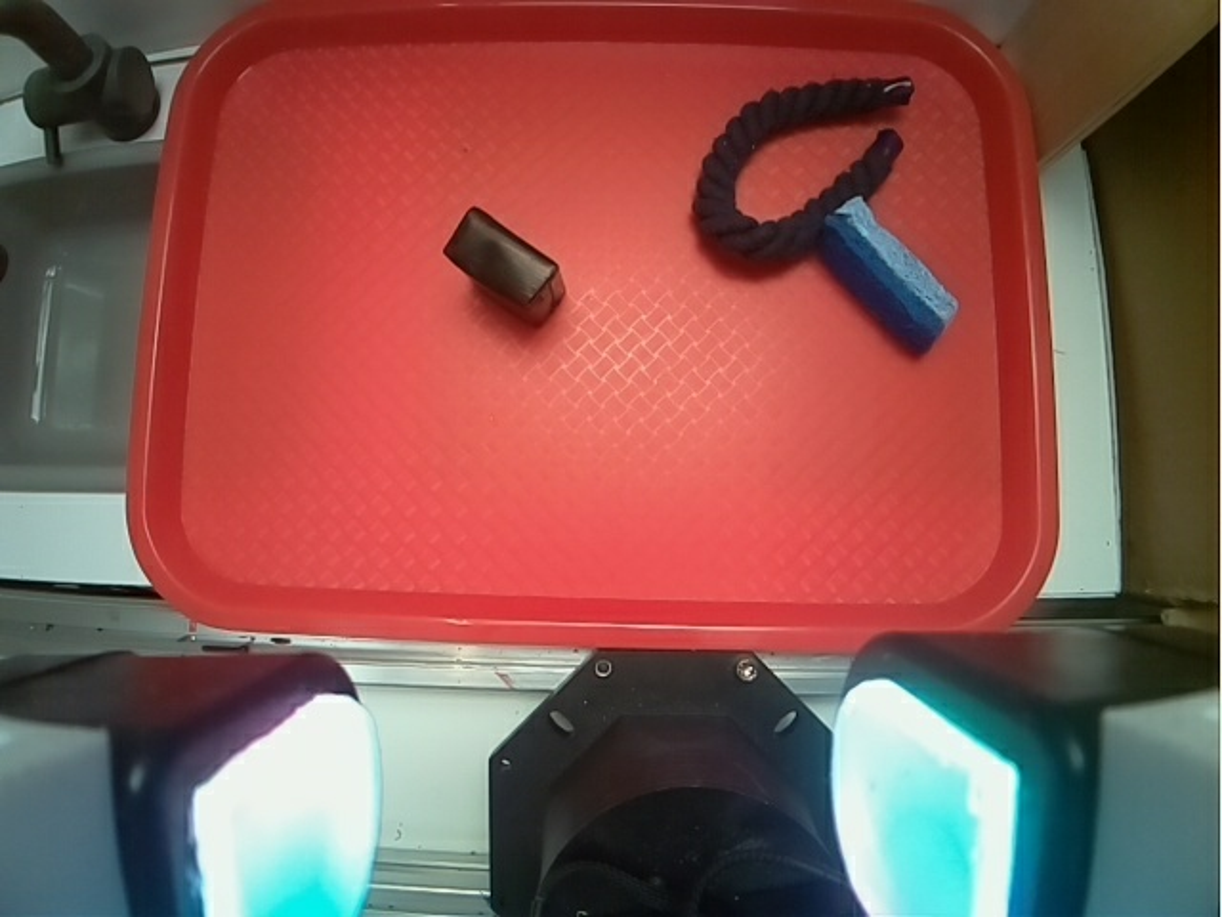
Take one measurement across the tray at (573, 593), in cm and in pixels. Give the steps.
Real size ≈ 41.0 cm
Edge pixels: (144, 326), (1047, 326)
Size in the image = 1047 - 144 = 903 px
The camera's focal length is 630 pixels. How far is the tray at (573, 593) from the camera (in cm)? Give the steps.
Depth = focal length × real size / size in the image = 630 × 41.0 / 903 = 28.6 cm
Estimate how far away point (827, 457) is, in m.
0.275
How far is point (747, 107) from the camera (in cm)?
27.4
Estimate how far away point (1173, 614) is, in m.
0.252
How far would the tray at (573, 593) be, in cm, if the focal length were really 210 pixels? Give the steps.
Depth = focal length × real size / size in the image = 210 × 41.0 / 903 = 9.5 cm
